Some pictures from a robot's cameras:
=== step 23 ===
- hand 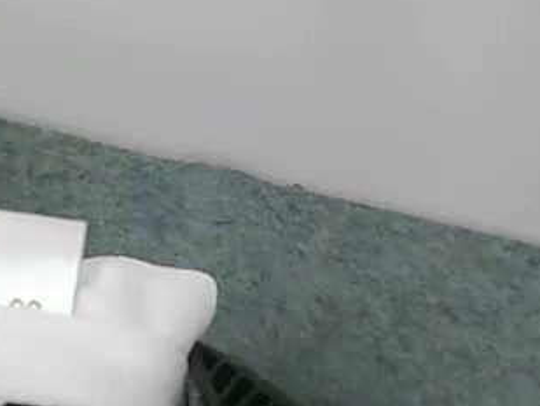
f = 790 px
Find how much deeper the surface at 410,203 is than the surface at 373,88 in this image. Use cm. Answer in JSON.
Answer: {"answer_cm": 7.0}
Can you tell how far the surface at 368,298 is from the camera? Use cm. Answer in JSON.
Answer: {"answer_cm": 44.6}
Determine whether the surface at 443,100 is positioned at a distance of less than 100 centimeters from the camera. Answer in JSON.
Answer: {"answer": true}
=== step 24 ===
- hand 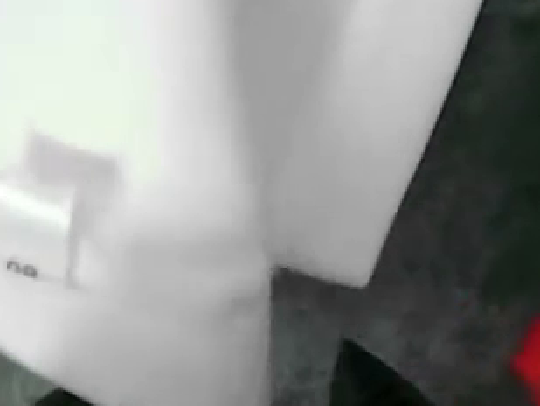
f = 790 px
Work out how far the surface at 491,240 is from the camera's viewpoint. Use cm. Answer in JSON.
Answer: {"answer_cm": 14.6}
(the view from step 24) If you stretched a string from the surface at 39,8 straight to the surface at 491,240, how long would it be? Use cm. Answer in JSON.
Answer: {"answer_cm": 8.8}
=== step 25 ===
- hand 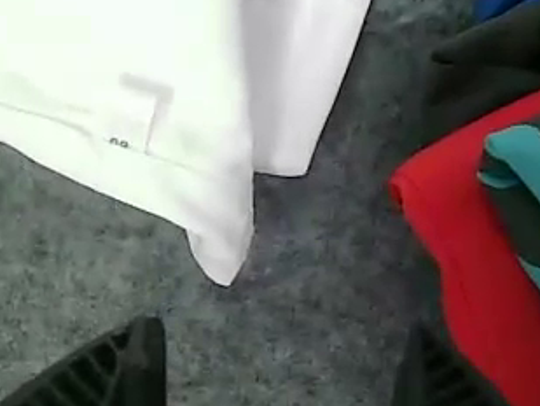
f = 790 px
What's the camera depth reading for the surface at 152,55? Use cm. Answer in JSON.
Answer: {"answer_cm": 21.5}
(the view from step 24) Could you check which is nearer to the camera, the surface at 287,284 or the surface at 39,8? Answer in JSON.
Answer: {"answer": "surface at 39,8"}
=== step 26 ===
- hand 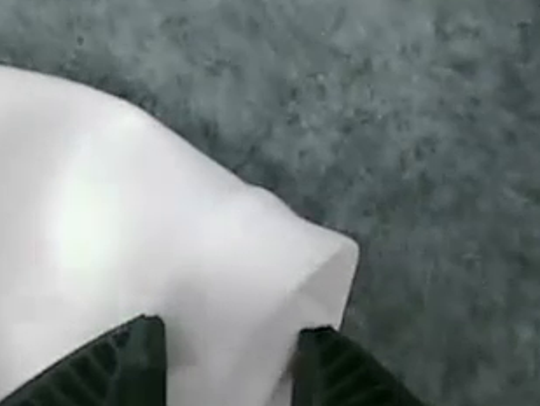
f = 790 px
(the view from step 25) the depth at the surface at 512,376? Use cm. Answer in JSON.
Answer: {"answer_cm": 18.4}
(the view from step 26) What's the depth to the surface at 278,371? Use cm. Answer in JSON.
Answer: {"answer_cm": 12.0}
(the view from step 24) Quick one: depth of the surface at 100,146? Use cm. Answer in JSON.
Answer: {"answer_cm": 12.8}
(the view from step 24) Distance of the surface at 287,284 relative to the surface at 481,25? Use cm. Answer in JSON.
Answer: {"answer_cm": 5.6}
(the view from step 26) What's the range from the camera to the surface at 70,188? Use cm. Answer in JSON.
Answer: {"answer_cm": 11.8}
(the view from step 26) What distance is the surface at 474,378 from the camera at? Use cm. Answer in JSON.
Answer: {"answer_cm": 13.2}
